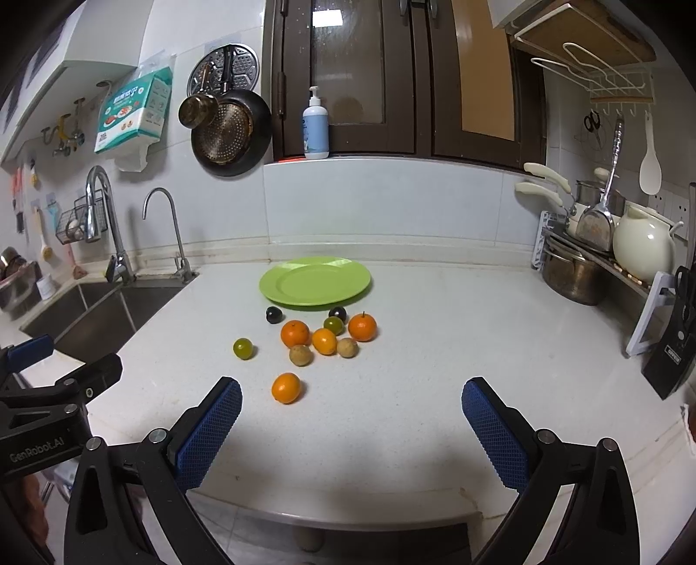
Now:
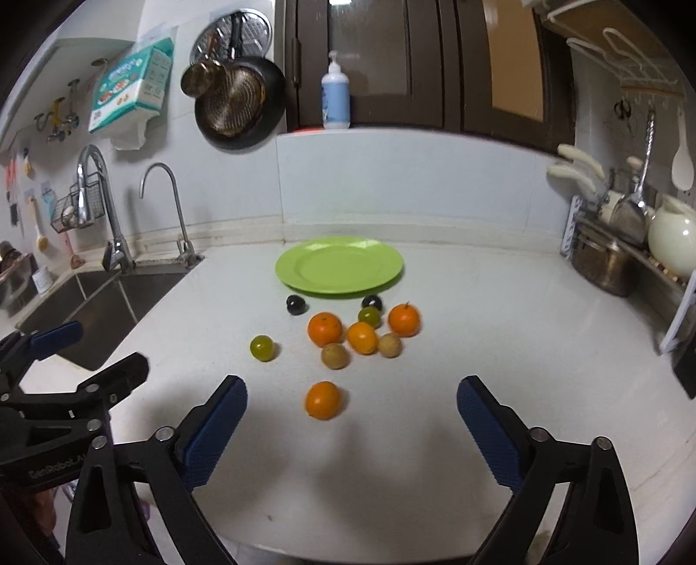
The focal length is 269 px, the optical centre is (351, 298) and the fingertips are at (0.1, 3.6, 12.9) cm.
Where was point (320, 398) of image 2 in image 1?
[284, 385]
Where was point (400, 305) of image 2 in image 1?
[358, 315]
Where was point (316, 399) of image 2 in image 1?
[281, 386]
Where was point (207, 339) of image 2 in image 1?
[198, 343]
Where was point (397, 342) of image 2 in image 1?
[353, 345]
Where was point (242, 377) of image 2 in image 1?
[233, 376]
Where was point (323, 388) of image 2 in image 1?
[287, 378]
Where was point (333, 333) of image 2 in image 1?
[300, 336]
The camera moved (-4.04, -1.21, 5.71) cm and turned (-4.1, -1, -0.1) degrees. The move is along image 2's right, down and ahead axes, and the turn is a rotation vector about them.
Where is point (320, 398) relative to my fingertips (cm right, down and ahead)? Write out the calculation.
Match in image 1: (284, 385)
Lens distortion: small
With the camera's turn undone = (284, 385) rotated by (4.1, 1, 0.1) degrees = (290, 364)
Disparity in y = 364 - 398 = -34 px
Pixels from centre = 364 - 298 = 66 px
Depth = (focal length * move down - pixels from centre * move ahead) / disparity = (269 * (-1.21) - 66 * 5.71) / (-34) = (-325.49 - 376.86) / (-34) = -702.35 / (-34) = 20.7 cm
Right of the camera ≈ -2.5 cm
Down from the camera ≈ 8.0 cm
Offset = (right, down, depth) - fingertips = (-2.5, 8.0, 20.7) - (0.1, 3.6, 12.9) = (-2.6, 4.4, 7.8) cm
If I closed now, would that point be between the fingertips? no
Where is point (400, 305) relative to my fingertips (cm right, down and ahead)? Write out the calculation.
Match in image 1: (358, 315)
Lens distortion: small
With the camera's turn undone = (358, 315) rotated by (4.1, 1, 0.1) degrees = (363, 296)
Disparity in x = 363 - 400 = -37 px
Pixels from centre = 363 - 351 = 12 px
Depth = (focal length * move right - pixels from centre * move ahead) / disparity = (269 * (-4.04) - 12 * 5.71) / (-37) = (-1086.76 - 68.52) / (-37) = -1155.28 / (-37) = 31.2 cm
Right of the camera = (x - centre x) * depth / focal length = (400 - 351) * 31.2 / 269 = 5.7 cm
Down from the camera = (y - centre y) * depth / focal length = (305 - 298) * 31.2 / 269 = 0.8 cm
Offset = (right, down, depth) - fingertips = (5.7, 0.8, 31.2) - (0.1, 3.6, 12.9) = (5.6, -2.8, 18.3) cm
If I closed now, would that point be between the fingertips? no
